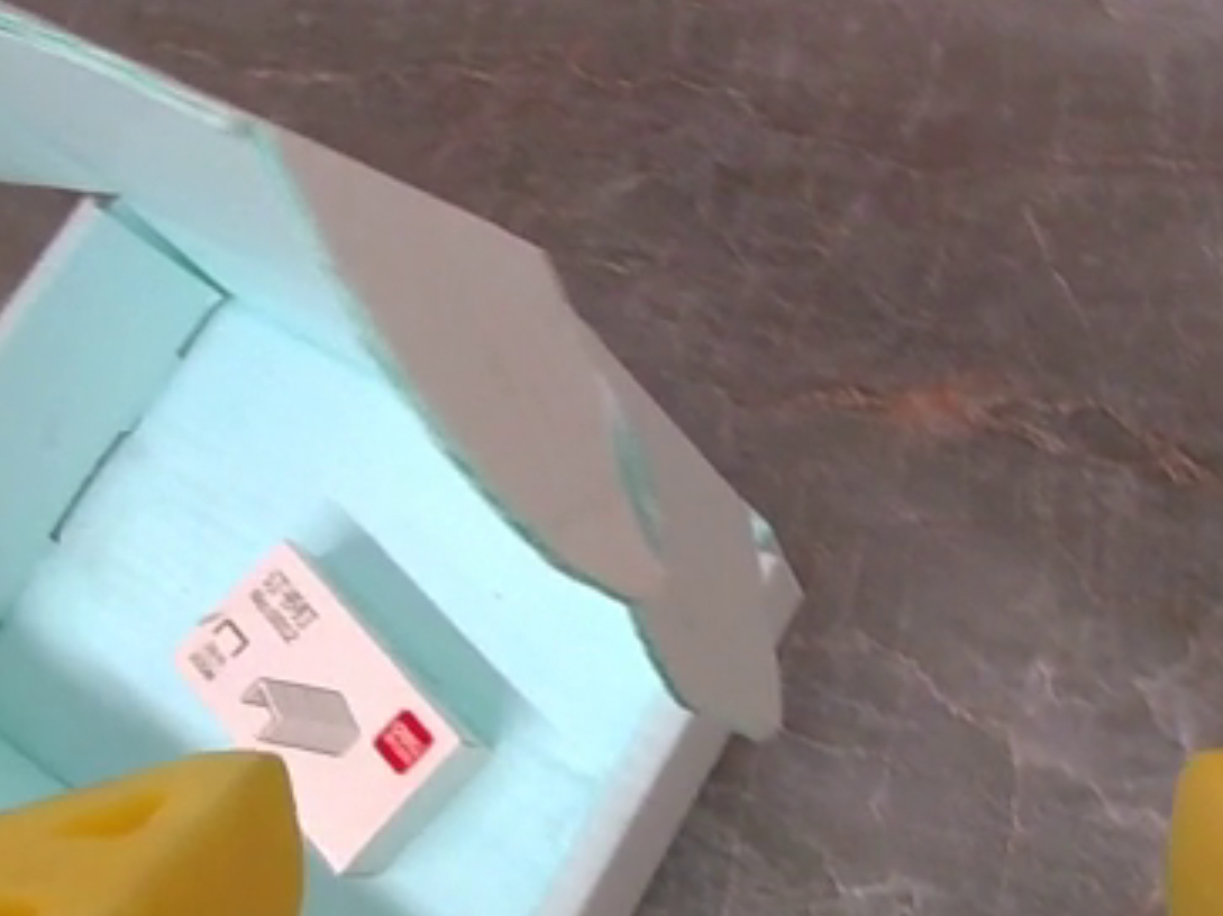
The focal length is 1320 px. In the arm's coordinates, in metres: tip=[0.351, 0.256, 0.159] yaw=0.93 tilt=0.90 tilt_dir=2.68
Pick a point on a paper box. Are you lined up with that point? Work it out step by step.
Paper box: at (267, 348)
Going straight down, the gripper lands at: (910, 874)
Offset right in the picture ≈ -0.131 m
Offset up in the picture ≈ 0.105 m
Picture right, in the arm's axes = (cos(yaw), sin(yaw)) = (cos(0.93), sin(0.93)) = (0.598, 0.802)
Picture up, in the arm's axes = (-sin(yaw), cos(yaw)) = (-0.802, 0.598)
Move = offset right · picture right + offset up · picture up = -0.131 · (0.598, 0.802) + 0.105 · (-0.802, 0.598) = (-0.163, -0.042) m
Goal = tip + move = (0.351, 0.256) + (-0.163, -0.042) = (0.188, 0.214) m
Length of the move = √((-0.163)² + (-0.042)²) = 0.168 m
Lined up (within 0.02 m)? 0.168 ≥ 0.02, so no
